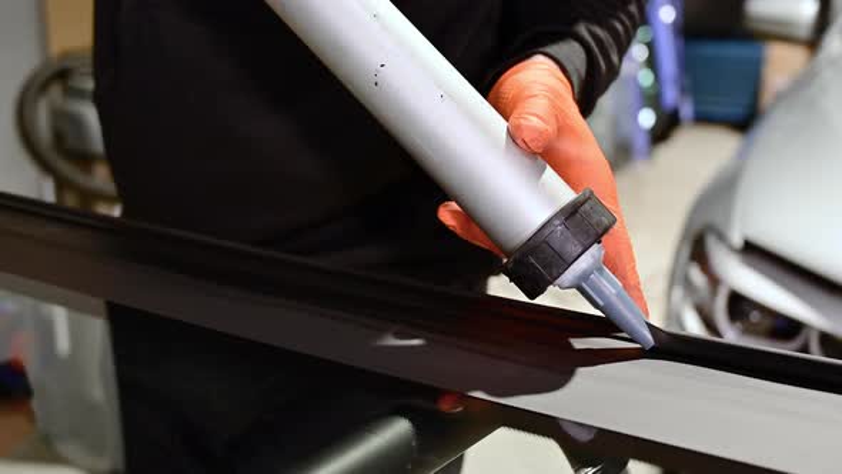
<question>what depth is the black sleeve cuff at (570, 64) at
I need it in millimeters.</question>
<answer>980 mm</answer>
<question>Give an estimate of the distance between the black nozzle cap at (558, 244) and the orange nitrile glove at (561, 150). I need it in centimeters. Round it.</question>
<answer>15 cm</answer>
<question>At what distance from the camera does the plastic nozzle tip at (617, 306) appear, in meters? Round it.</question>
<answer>0.82 m</answer>
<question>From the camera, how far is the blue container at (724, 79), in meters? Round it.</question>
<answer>4.30 m</answer>
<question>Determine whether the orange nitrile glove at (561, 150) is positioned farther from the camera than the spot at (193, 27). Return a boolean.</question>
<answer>False</answer>
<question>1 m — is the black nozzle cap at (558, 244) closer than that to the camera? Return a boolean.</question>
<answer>True</answer>
